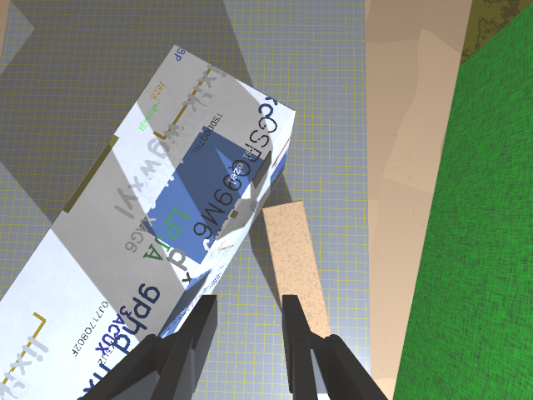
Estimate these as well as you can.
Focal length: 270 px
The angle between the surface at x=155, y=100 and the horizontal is 0 degrees.
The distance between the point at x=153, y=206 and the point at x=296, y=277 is 0.124 meters.
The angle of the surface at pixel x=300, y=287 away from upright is 90 degrees.
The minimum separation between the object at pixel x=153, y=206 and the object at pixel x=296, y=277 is 0.005 meters.
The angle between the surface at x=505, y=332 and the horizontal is 90 degrees.
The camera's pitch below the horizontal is 83 degrees.
